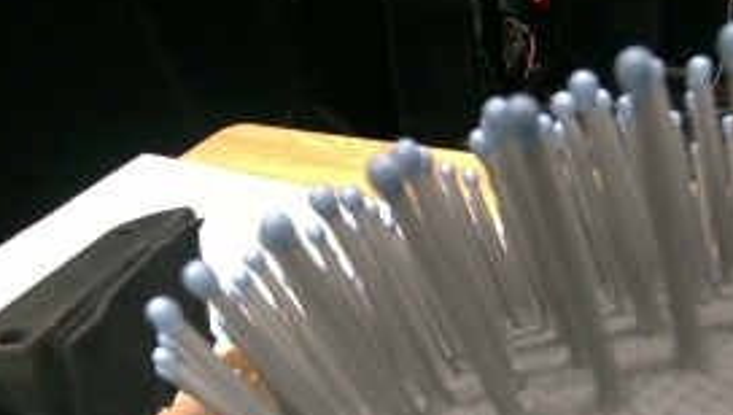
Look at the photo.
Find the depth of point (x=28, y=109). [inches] around 44.3 in
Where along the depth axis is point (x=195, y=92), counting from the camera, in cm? around 140.6 cm
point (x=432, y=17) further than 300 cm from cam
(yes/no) no
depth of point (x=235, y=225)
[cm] around 41.1 cm
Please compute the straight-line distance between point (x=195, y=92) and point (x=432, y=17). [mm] around 618 mm
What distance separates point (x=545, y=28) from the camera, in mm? around 1820 mm
